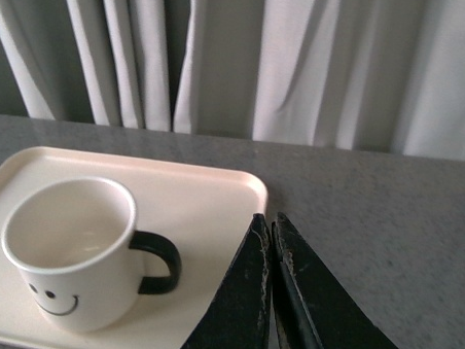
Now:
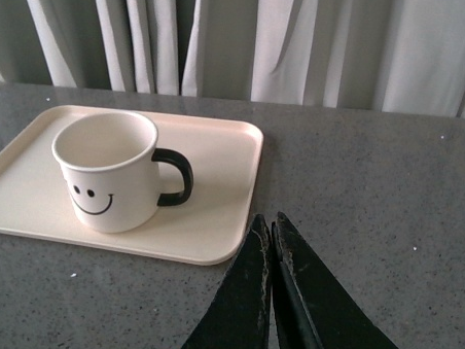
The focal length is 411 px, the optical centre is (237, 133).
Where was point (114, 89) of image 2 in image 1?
[97, 122]
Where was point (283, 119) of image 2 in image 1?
[290, 164]
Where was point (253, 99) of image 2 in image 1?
[255, 138]
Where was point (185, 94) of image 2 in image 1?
[178, 130]
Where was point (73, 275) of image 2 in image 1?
out of view
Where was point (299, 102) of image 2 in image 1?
[309, 142]
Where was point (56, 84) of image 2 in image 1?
[31, 116]
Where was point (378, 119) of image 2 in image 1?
[400, 167]
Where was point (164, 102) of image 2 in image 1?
[153, 140]
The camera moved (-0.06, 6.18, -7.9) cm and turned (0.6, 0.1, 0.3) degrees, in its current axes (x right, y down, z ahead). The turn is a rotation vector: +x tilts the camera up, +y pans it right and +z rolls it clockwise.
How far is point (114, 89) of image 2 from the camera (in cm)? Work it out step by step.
In image 1: (97, 122)
Lens distortion: small
With the camera's turn undone = (97, 122) rotated by (-0.6, -0.1, -0.3) degrees = (96, 127)
Shift in y = 127 − 89 = 38 px
Pixels from centre = 127 − 133 = -6 px
Depth = (focal length × move down − pixels from centre × move ahead) / shift = (411 × 6.18 − (-6) × (-7.9)) / 38 = (2539.98 − 47.4) / 38 = 2492.58 / 38 = 65.6 cm
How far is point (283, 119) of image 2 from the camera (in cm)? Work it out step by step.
In image 1: (290, 164)
Lens distortion: small
With the camera's turn undone = (290, 164) rotated by (-0.6, -0.1, -0.3) degrees = (289, 168)
Shift in y = 168 − 119 = 49 px
Pixels from centre = 168 − 133 = 35 px
Depth = (focal length × move down − pixels from centre × move ahead) / shift = (411 × 6.18 − 35 × (-7.9)) / 49 = (2539.98 − (-276.5)) / 49 = 2816.48 / 49 = 57.5 cm
